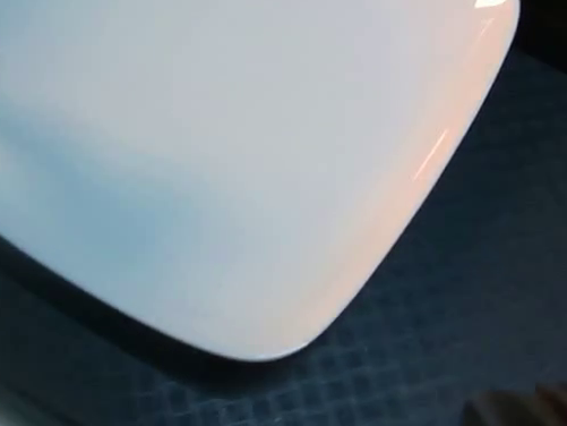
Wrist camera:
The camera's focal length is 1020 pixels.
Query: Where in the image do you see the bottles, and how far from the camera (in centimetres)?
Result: Bottles not found
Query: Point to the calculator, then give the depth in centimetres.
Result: Calculator not found
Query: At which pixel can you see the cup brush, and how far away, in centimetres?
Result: Cup brush not found
